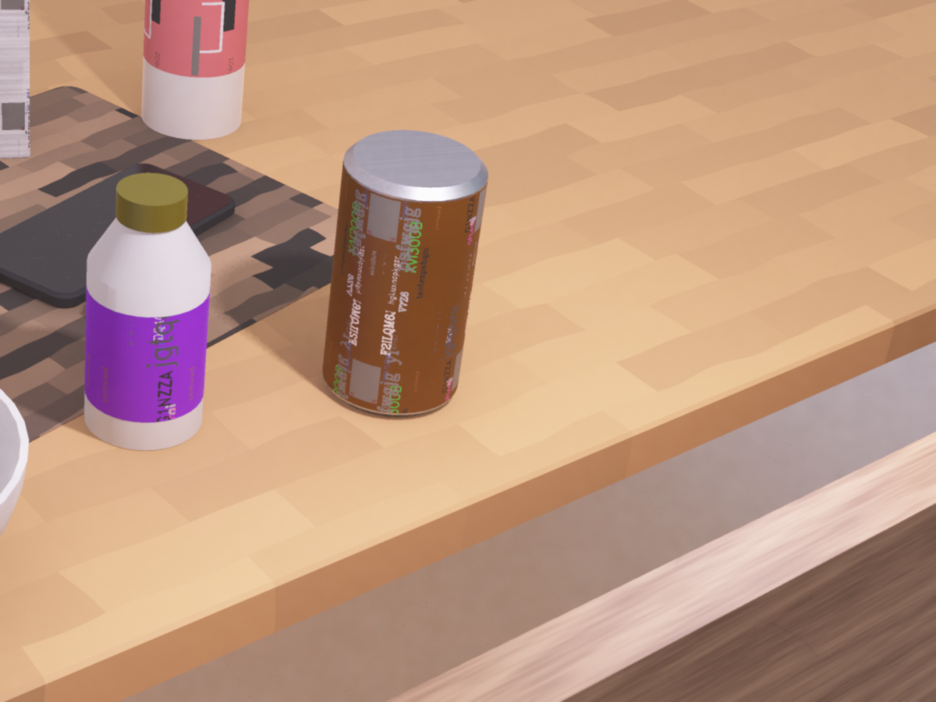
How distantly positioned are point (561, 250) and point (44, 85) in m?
0.345

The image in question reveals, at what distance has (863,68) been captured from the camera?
4.325ft

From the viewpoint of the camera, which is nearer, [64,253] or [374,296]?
[374,296]

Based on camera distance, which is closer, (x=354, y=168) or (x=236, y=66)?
(x=354, y=168)

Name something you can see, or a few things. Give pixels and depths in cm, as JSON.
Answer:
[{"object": "bottle", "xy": [147, 320], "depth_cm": 78.1}]

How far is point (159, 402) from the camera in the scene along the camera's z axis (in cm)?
80.5

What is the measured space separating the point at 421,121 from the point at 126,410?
401 millimetres

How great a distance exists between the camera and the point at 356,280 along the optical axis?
830 mm

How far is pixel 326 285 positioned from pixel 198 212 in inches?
3.48

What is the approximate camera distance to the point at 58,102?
1105 mm

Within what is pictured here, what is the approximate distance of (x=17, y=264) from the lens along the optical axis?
36.33 inches

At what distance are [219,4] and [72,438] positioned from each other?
329 millimetres

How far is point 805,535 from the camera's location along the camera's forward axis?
438mm

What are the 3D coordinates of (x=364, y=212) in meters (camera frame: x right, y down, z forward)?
(-0.046, -0.061, 0.811)

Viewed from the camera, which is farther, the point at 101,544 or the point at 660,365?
the point at 660,365

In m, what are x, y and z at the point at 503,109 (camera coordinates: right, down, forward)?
(0.023, -0.156, 1.179)

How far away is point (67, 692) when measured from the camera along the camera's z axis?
2.293ft

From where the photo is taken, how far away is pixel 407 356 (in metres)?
0.843
